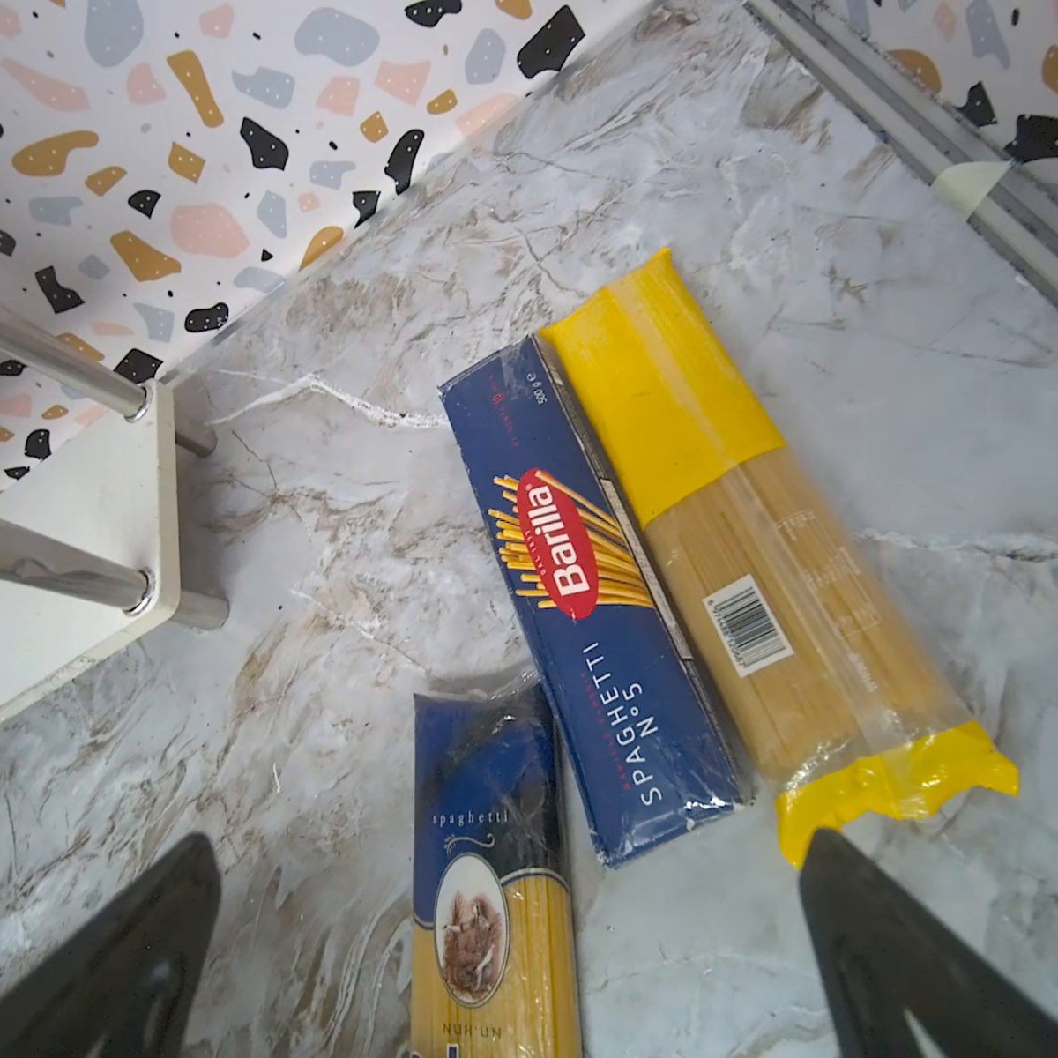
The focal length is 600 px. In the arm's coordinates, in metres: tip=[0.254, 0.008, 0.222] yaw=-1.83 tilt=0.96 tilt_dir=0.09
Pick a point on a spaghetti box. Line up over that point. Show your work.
Spaghetti box: at (592, 596)
Spot straight below the gripper: (698, 823)
Gap right in the picture ≈ -0.036 m
Gap up in the picture ≈ 0.094 m
Picture right, in the arm's axes = (cos(yaw), sin(yaw)) = (cos(-1.83), sin(-1.83)) = (-0.256, -0.967)
Picture up, in the arm's axes = (-sin(yaw), cos(yaw)) = (0.967, -0.256)
Move = gap right × picture right + gap up × picture up = -0.036 × (-0.256, -0.967) + 0.094 × (0.967, -0.256) = (0.100, 0.011) m
New position = tip + move = (0.254, 0.008) + (0.100, 0.011) = (0.354, 0.019) m
Length of the move = √(0.100² + 0.011²) = 0.101 m
Lined up before the move (within 0.02 m)? 0.101 ≥ 0.02, so no
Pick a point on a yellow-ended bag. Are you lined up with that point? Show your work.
Yellow-ended bag: at (758, 567)
Spot straight below the gripper: (698, 823)
Gap right in the picture ≈ 0.039 m
Gap up in the picture ≈ 0.100 m
Picture right, in the arm's axes = (cos(yaw), sin(yaw)) = (cos(-1.83), sin(-1.83)) = (-0.256, -0.967)
Picture up, in the arm's axes = (-sin(yaw), cos(yaw)) = (0.967, -0.256)
Move = gap right × picture right + gap up × picture up = 0.039 × (-0.256, -0.967) + 0.100 × (0.967, -0.256) = (0.087, -0.063) m
New position = tip + move = (0.254, 0.008) + (0.087, -0.063) = (0.341, -0.055) m
Length of the move = √(0.087² + (-0.063)²) = 0.107 m
Lined up (within 0.02 m)? 0.107 ≥ 0.02, so no
